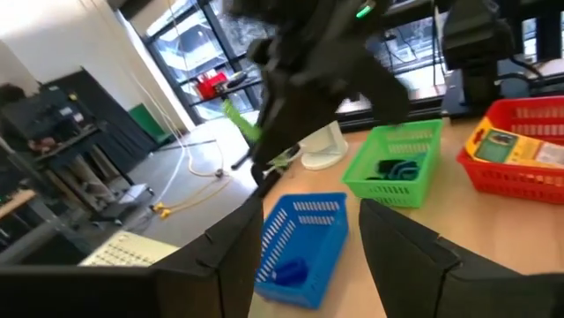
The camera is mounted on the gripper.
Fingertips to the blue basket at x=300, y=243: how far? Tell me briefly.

Measured from the fingertips, the blue basket at x=300, y=243 is 32.9 cm away.

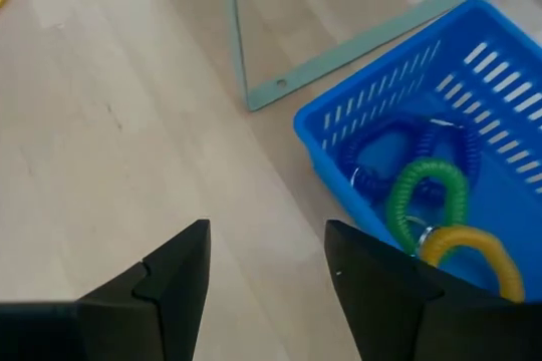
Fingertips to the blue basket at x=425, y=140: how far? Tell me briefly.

Measured from the fingertips, the blue basket at x=425, y=140 is 12.0 cm away.

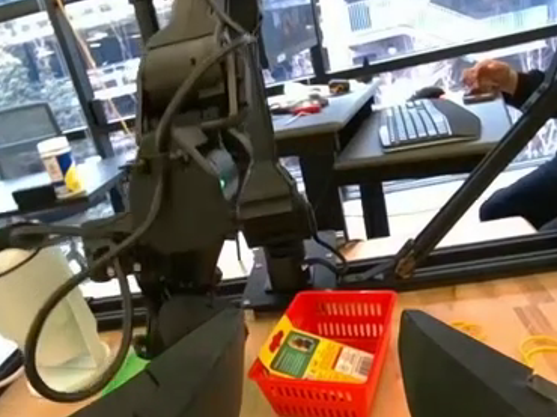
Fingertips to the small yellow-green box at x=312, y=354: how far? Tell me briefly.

Measured from the fingertips, the small yellow-green box at x=312, y=354 is 38.4 cm away.

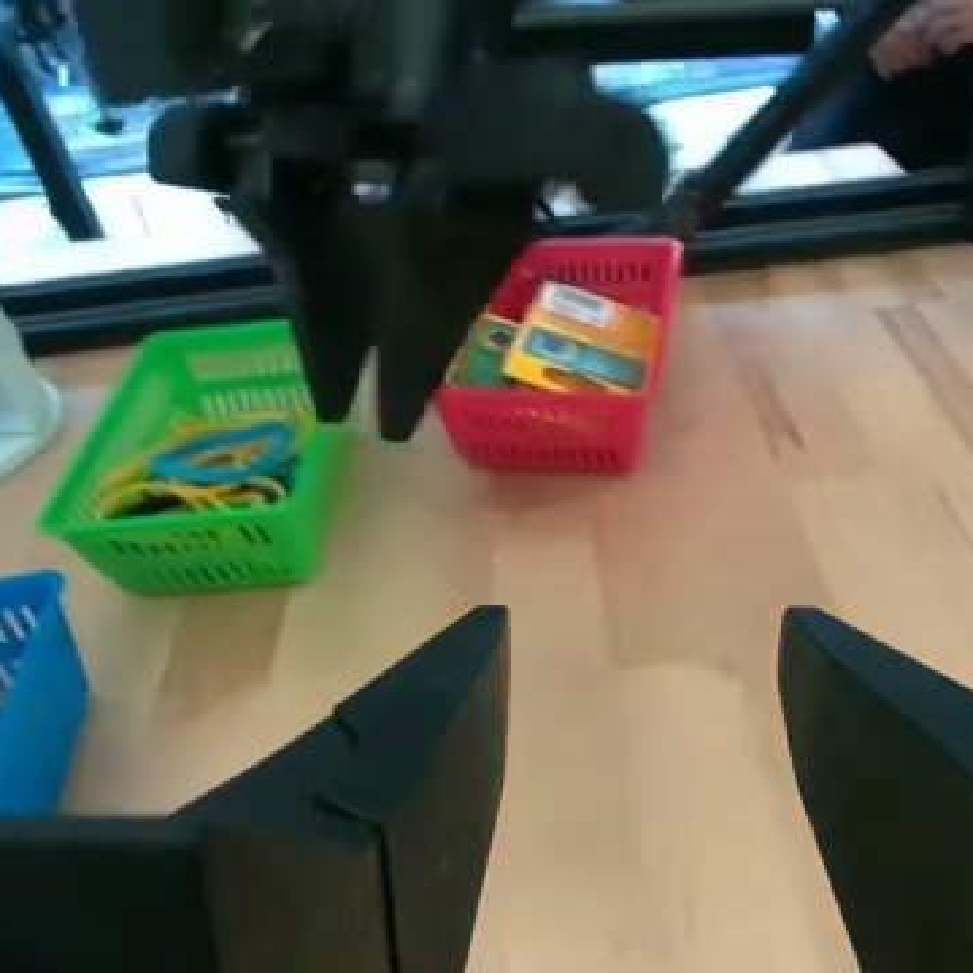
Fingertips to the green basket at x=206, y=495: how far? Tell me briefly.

Measured from the fingertips, the green basket at x=206, y=495 is 31.2 cm away.

